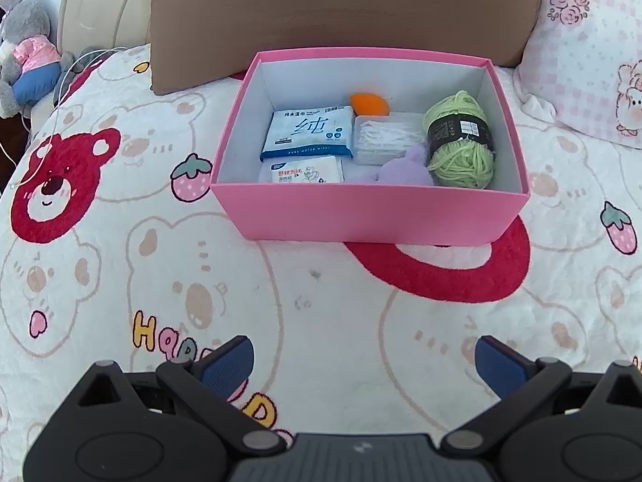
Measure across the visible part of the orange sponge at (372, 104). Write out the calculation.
Real size ≈ 4.8 cm
Edge pixels: (350, 104), (388, 104)
Size in the image = 388 - 350 = 38 px
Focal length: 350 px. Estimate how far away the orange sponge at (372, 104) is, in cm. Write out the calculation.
Distance from the camera = focal length × real size / size in the image = 350 × 4.8 / 38 = 44.2 cm
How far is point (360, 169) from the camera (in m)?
0.41
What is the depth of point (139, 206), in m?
0.39
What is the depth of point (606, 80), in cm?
38.1
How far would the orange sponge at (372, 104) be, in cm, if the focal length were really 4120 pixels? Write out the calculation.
Distance from the camera = focal length × real size / size in the image = 4120 × 4.8 / 38 = 520.4 cm
